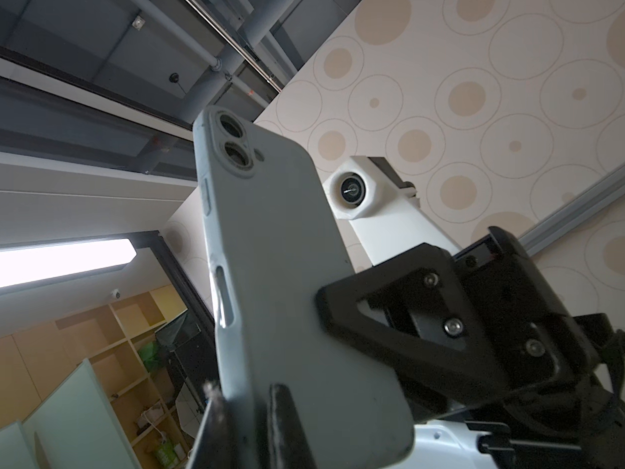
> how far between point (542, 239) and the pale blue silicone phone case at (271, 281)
63.8 cm
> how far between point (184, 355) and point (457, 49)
90.5 cm
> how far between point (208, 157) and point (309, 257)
5.9 cm
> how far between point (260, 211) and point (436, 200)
59.5 cm
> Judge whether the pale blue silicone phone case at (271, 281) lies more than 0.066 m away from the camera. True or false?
True
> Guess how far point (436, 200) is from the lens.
68.2 cm
